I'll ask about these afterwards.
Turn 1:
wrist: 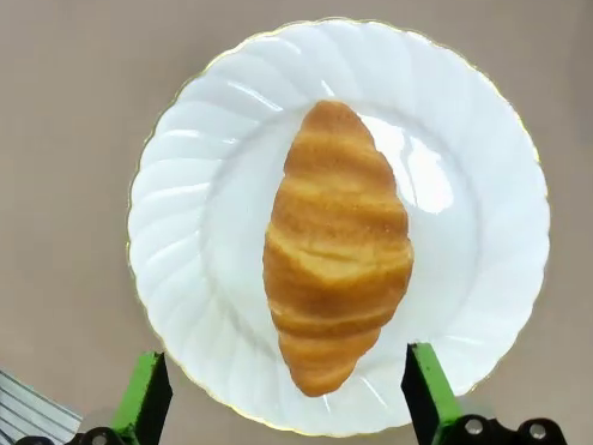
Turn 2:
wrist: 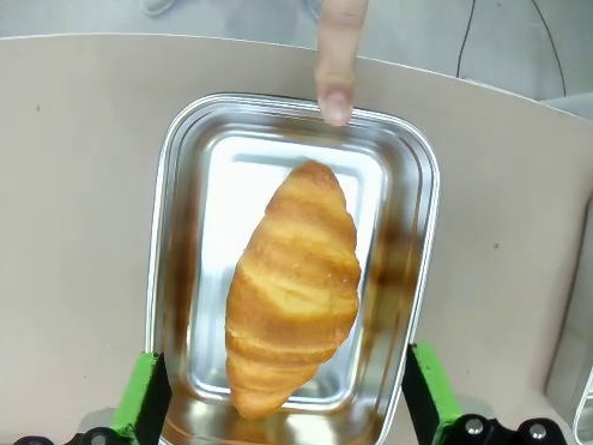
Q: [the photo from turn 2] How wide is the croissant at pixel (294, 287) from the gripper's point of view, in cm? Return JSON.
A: {"result_cm": 6.6}
